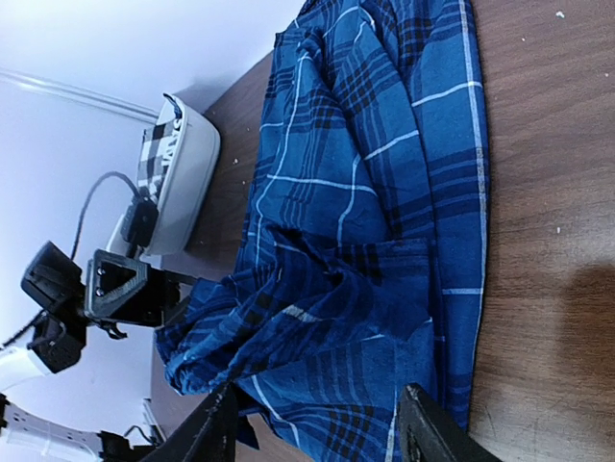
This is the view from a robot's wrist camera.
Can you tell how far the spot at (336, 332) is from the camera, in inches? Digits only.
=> 6.6
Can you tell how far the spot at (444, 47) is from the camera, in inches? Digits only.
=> 7.4
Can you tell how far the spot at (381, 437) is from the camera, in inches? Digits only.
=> 6.4
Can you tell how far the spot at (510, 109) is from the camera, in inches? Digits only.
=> 6.2
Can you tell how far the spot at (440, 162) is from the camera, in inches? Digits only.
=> 7.2
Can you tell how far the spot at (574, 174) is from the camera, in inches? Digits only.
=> 4.9
